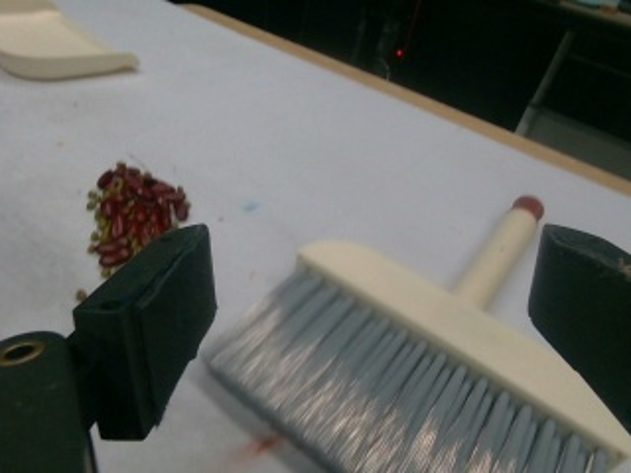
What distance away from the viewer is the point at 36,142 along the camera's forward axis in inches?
11.48

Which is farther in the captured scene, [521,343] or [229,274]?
[229,274]

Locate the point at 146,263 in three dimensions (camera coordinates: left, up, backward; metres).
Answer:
(0.031, -0.005, -0.080)

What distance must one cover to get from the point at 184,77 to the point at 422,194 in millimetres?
259

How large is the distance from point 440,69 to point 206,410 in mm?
1833

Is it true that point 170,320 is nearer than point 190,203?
Yes

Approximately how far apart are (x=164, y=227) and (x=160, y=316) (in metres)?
0.178

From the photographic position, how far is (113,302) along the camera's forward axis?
0.223 ft

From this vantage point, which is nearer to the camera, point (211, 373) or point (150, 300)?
point (150, 300)

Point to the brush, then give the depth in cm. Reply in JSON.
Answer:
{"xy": [434, 345], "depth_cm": 19.9}

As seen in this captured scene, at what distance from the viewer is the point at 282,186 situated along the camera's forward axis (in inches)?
11.75

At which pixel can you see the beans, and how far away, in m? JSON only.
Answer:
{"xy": [133, 215], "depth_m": 0.244}

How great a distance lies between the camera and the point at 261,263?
0.236 m

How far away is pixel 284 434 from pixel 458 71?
70.69 inches

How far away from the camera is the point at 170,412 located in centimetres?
16.5

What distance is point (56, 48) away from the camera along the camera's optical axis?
41.9cm

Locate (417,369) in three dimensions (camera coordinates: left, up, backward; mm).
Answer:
(-46, -60, -190)

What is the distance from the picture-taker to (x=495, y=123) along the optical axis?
1658mm

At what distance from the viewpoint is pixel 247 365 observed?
0.184m
